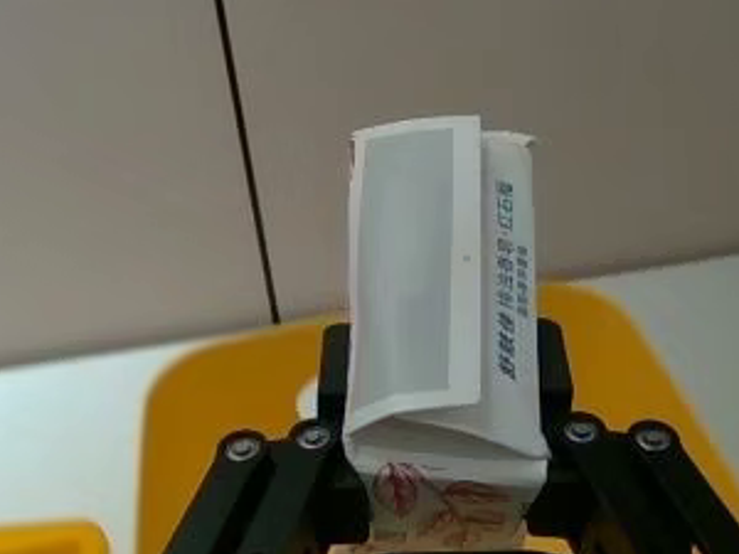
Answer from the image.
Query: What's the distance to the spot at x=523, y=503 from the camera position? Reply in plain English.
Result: 6.0 inches, roughly.
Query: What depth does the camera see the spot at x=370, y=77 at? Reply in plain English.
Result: 18.1 inches.
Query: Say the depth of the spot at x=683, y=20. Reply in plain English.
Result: 17.7 inches.
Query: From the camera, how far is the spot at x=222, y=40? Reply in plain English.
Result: It's 17.5 inches away.
